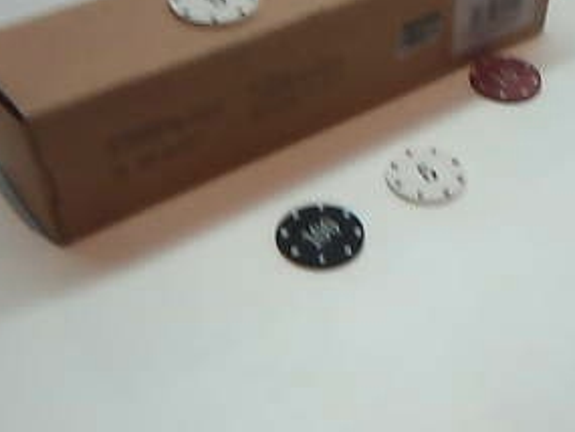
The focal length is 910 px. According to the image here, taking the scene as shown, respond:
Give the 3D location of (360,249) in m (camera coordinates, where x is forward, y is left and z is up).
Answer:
(0.395, -0.031, -0.014)

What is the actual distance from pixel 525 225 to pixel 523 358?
76 mm

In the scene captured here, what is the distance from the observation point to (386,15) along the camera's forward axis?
0.434m

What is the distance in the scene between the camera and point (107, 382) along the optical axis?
35.1cm

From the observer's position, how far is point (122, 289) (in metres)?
0.384

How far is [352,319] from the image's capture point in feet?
1.209

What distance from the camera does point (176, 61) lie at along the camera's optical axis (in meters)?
0.383

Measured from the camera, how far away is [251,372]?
0.352 metres

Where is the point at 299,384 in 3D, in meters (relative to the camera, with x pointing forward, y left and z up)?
(0.347, -0.004, -0.064)

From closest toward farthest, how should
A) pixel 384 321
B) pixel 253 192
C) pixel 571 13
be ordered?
1. pixel 384 321
2. pixel 253 192
3. pixel 571 13

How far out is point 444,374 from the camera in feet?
1.140

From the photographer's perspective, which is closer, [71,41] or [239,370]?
[239,370]

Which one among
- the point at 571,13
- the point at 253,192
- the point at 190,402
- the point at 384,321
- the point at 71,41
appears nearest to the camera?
the point at 190,402

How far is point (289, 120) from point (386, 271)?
9.4 cm

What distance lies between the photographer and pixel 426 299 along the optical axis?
0.375 meters

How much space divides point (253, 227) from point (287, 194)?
26 mm

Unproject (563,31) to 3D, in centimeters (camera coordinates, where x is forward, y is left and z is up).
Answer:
(51.4, -15.8, 10.6)

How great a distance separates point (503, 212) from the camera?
0.411m

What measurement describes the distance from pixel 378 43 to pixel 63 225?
0.548 feet

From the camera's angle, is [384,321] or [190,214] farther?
[190,214]

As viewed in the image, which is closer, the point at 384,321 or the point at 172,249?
the point at 384,321

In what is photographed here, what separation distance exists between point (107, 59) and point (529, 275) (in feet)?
0.640

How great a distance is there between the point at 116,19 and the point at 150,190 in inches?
2.89
